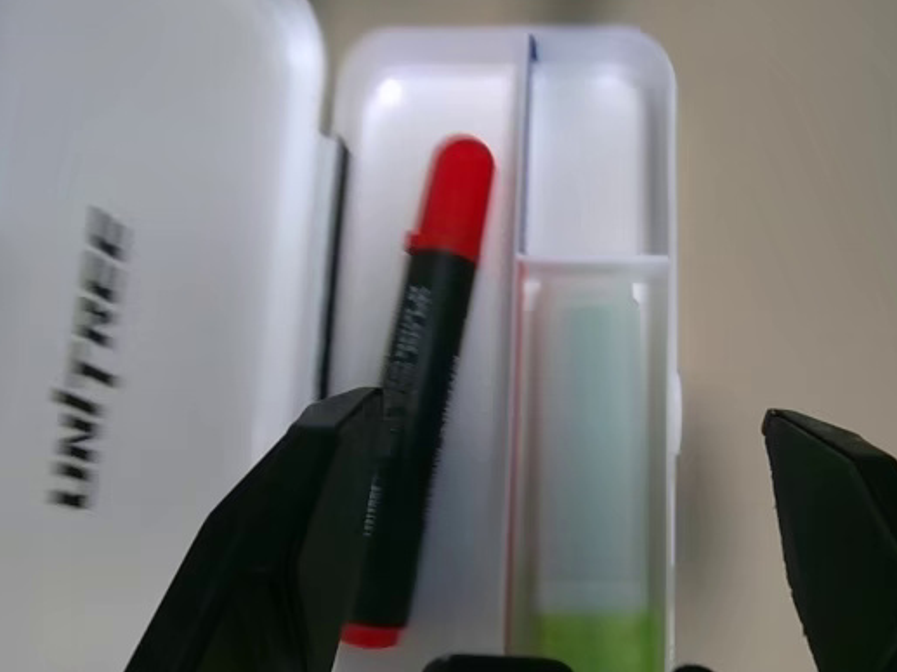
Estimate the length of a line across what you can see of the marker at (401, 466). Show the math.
True size ≈ 12.3 cm
Opposite edges: (366, 646), (465, 138)
Size in the image = sqrt((465 - 366)^2 + (646 - 138)^2) = 518 px
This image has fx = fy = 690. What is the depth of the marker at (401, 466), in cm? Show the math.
Depth = focal length * true size / size in the image = 690 * 12.3 / 518 = 16.4 cm
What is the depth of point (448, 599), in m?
0.159
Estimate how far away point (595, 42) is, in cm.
17.4
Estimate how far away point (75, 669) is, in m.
0.117
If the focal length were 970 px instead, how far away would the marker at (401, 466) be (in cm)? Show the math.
Depth = focal length * true size / size in the image = 970 * 12.3 / 518 = 23.0 cm
